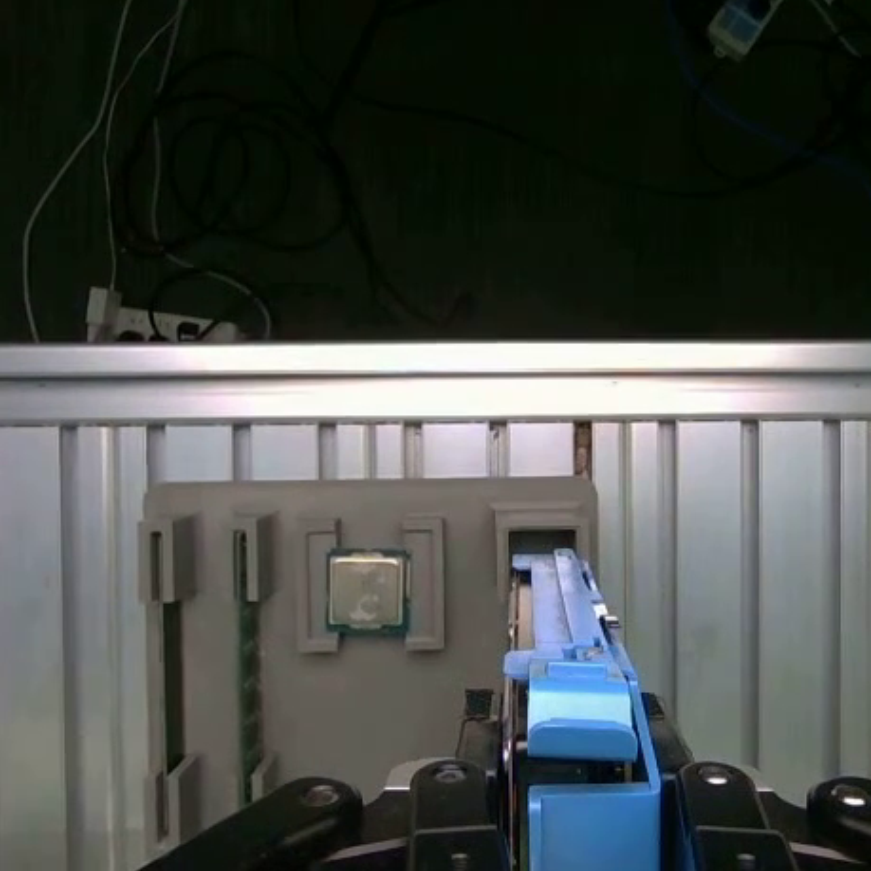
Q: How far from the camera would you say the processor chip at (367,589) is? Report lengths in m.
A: The camera sees the processor chip at (367,589) at a depth of 0.329 m.
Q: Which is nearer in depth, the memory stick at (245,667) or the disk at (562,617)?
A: Comparing the memory stick at (245,667) with the disk at (562,617), the nearer to the camera is the disk.
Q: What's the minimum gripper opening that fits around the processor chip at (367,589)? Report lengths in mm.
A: Edge to edge, the processor chip at (367,589) spans 35 mm.
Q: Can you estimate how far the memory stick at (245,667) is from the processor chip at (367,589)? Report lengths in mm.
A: The Euclidean distance from the processor chip at (367,589) to the memory stick at (245,667) measures 61 mm.
